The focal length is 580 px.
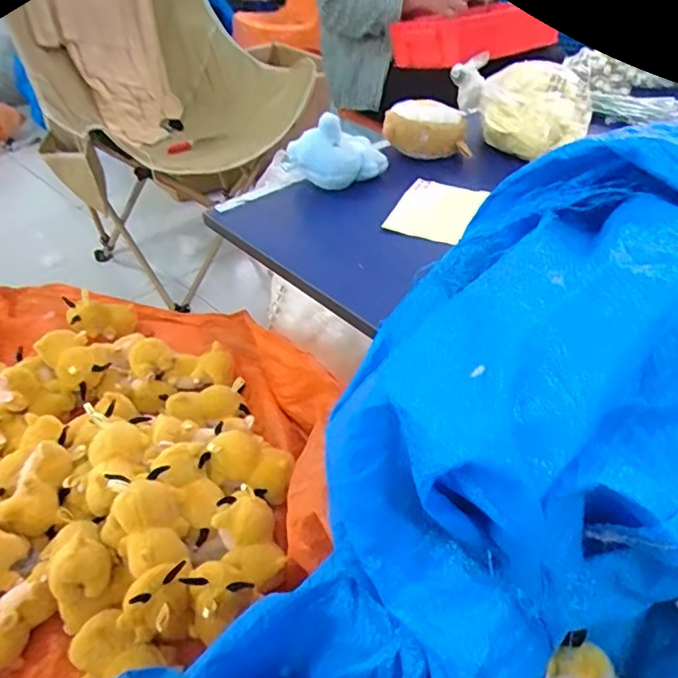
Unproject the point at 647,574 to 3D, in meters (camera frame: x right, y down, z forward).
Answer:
(0.185, 0.141, 0.348)

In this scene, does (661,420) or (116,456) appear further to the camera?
(116,456)

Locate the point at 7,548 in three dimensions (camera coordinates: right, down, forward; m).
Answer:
(-0.461, 0.292, 0.809)

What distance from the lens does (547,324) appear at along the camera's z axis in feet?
0.996

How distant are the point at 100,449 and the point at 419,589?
66.5 cm

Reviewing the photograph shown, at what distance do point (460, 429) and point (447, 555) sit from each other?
0.144 m

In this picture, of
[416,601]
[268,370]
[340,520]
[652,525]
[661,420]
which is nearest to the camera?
[652,525]

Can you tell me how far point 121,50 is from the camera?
4.901 ft

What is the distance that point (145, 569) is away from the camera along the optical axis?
757mm

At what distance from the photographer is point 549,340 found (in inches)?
11.82

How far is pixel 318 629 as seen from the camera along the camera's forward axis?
560 mm

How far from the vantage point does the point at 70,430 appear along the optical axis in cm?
97.2

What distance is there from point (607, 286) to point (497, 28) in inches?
48.99

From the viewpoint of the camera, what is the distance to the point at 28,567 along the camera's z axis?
0.848 metres

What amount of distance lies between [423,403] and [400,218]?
0.363m

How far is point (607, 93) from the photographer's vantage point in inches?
32.98

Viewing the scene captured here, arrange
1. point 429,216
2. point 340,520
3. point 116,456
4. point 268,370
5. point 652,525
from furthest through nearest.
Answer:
point 268,370 → point 116,456 → point 429,216 → point 340,520 → point 652,525

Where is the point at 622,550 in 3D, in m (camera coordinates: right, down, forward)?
(0.170, 0.127, 0.348)

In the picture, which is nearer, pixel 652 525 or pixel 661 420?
pixel 652 525

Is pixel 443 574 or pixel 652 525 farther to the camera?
pixel 443 574

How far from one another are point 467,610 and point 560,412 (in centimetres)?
15.4

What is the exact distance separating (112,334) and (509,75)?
92.4 centimetres

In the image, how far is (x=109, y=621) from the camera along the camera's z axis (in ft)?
2.464
